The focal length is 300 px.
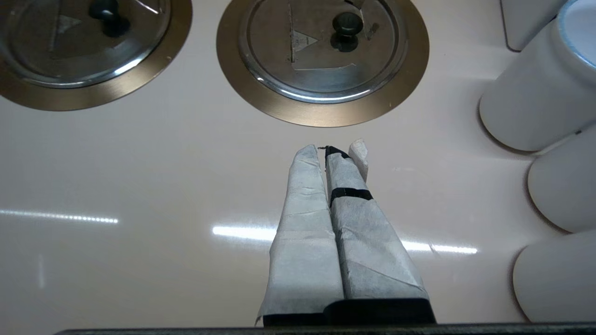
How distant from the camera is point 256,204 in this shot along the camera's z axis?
0.328m

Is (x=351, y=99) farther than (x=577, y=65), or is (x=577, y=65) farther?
(x=351, y=99)

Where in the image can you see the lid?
[321, 70]

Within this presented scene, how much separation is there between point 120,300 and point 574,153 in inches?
17.92

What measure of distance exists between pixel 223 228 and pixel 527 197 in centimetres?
33.7

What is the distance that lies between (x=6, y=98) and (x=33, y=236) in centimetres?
19.0

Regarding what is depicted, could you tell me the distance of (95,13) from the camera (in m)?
0.389

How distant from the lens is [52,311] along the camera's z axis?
283 millimetres

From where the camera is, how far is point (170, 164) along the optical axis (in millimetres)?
342

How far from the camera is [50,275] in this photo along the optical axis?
294mm

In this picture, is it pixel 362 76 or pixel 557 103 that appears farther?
pixel 362 76

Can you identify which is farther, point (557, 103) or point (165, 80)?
point (165, 80)

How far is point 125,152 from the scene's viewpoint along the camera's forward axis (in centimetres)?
34.5

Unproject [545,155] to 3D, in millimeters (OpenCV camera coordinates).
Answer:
(265, -14, 322)

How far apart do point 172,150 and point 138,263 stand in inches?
5.04

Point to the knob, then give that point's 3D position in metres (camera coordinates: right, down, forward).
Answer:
(346,23), at (0.060, -0.191, 0.393)

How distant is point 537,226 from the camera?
32.0cm

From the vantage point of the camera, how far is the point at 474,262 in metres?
0.308

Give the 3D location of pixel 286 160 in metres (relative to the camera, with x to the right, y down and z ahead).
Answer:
(-0.017, -0.009, 0.348)
